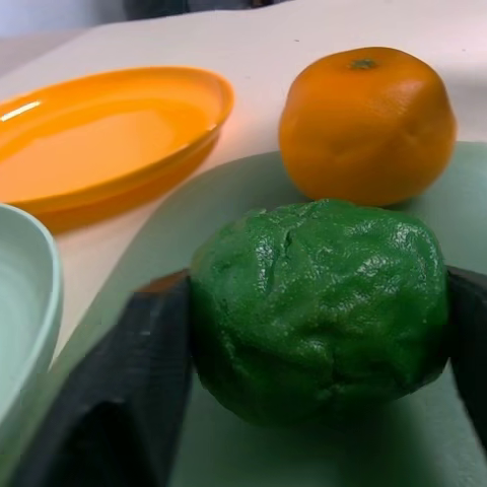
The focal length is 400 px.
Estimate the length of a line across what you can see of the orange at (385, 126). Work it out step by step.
Real span ≈ 7.0 cm
Edge pixels: (279, 126), (456, 126)
Apparent span = 456 − 279 = 177 px
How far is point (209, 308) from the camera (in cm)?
8.6
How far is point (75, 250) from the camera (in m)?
0.18
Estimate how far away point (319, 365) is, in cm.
7.6
